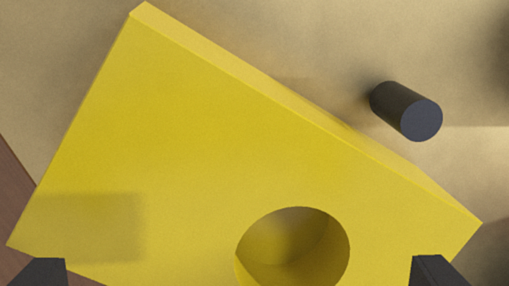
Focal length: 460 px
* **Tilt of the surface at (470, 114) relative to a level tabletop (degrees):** 0°
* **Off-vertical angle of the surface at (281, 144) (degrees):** 90°
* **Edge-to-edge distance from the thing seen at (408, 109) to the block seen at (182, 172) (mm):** 10 mm
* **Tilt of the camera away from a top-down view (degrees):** 22°
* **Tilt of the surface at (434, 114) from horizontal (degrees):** 0°
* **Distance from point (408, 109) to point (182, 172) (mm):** 83 mm
